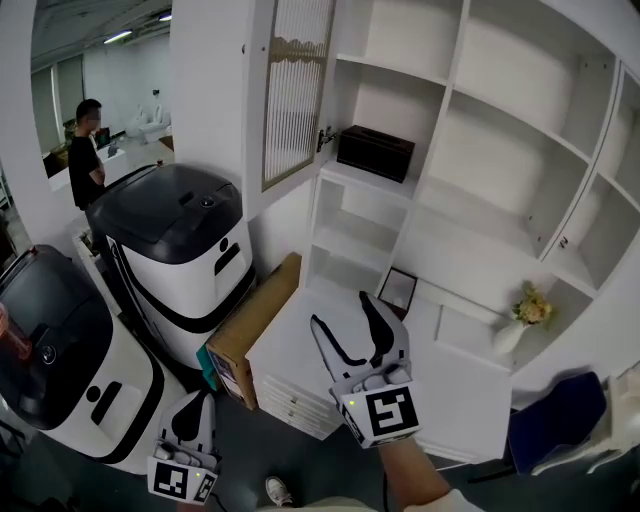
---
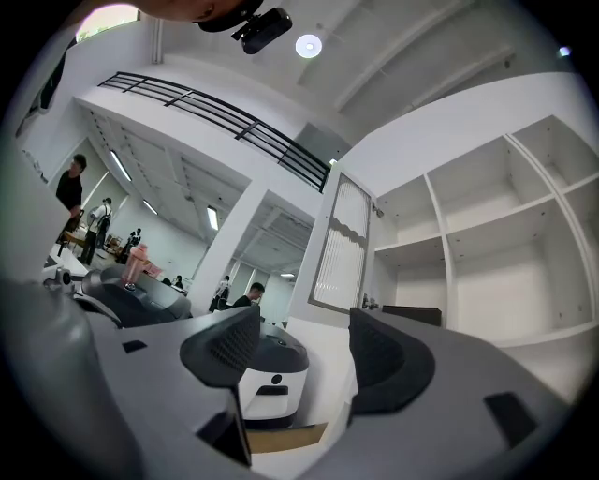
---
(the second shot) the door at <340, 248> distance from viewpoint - 47.0 cm
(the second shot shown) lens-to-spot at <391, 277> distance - 59.6 cm
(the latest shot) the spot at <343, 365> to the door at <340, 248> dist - 69.2 cm
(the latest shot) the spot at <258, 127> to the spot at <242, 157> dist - 115.3 cm
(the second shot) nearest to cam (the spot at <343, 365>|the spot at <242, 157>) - The spot at <343, 365>
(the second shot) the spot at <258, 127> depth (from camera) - 212.8 cm
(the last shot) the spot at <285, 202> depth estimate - 176.5 cm
